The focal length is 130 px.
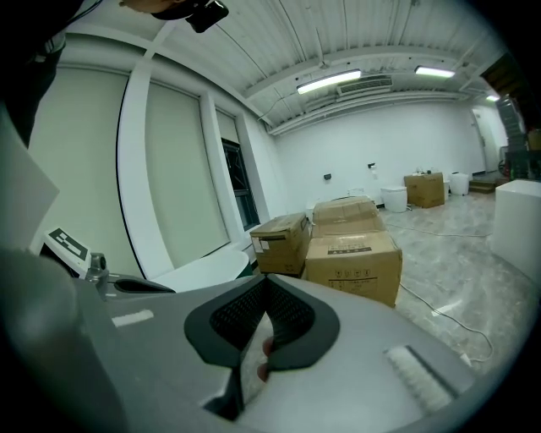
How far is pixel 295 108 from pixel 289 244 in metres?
3.241

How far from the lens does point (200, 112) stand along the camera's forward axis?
1.364m

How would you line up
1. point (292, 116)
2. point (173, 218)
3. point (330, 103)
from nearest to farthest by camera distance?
point (173, 218)
point (330, 103)
point (292, 116)

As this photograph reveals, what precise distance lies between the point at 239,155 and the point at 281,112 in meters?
1.696

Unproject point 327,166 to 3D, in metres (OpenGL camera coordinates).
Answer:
(1.448, 1.225, -2.832)

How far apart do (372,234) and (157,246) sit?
146.9cm

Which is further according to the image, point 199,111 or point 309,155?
point 309,155

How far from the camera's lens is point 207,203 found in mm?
1373

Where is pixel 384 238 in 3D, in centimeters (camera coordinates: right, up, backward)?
(69.6, -13.1, -61.0)

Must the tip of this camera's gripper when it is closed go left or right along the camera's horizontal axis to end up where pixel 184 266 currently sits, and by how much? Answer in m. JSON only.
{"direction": "left", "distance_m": 0.627}

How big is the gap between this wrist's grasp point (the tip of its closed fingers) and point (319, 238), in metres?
0.927

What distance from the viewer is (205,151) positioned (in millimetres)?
1431

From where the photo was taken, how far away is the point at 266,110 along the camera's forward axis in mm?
2439

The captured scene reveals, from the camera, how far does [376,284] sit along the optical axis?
53.9 centimetres

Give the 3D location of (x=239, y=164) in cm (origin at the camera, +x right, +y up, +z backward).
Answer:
(-49.9, 94.4, -220.1)

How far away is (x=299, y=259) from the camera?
1.222 metres

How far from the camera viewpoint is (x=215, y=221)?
143.7 cm

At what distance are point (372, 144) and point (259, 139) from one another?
2.591 meters

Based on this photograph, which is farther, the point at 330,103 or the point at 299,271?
the point at 330,103

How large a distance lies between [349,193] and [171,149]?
3.180 meters

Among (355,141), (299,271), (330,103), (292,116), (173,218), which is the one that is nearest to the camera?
(173,218)

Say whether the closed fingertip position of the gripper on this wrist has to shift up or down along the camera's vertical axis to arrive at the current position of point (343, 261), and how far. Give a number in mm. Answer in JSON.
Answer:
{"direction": "down", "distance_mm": 186}

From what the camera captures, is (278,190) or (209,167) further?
(278,190)

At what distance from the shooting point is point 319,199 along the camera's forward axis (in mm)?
3022

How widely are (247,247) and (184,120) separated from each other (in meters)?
1.744

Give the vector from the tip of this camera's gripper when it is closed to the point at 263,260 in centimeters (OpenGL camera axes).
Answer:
(-3.7, -40.8, -123.3)

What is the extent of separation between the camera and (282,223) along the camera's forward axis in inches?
55.79
